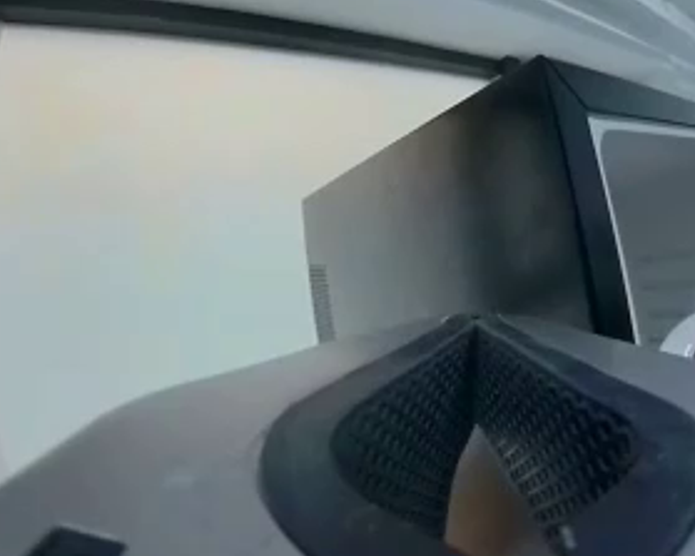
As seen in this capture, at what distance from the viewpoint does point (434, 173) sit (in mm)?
179

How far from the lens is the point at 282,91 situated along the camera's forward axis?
93.2cm

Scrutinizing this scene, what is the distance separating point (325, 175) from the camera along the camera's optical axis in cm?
97.6

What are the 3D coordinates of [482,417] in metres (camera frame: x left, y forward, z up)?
(-0.038, 0.114, -0.044)

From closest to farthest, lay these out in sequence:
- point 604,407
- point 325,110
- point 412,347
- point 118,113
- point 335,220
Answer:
point 604,407 → point 412,347 → point 335,220 → point 118,113 → point 325,110

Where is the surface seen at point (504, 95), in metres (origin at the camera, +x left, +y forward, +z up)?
(-0.060, 0.126, 0.069)

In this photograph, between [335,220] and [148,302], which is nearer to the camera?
[335,220]

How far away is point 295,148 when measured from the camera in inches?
37.32

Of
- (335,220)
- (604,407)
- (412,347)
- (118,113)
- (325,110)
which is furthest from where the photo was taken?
(325,110)

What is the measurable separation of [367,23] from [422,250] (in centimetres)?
98.9

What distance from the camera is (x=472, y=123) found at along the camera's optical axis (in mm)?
147

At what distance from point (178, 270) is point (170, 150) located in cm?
26.6

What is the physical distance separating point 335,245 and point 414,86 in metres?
0.950

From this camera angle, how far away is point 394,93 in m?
1.044

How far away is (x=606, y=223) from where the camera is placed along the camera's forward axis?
0.374ft

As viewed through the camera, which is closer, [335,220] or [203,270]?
[335,220]

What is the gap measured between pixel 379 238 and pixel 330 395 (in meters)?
0.173

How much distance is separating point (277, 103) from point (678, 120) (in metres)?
0.942

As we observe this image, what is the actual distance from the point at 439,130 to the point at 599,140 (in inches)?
3.05

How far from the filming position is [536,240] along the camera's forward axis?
0.128 metres

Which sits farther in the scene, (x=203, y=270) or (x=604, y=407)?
(x=203, y=270)

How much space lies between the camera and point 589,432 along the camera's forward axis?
7.1cm

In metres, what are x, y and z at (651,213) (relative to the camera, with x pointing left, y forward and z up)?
(-0.381, 0.380, 0.056)
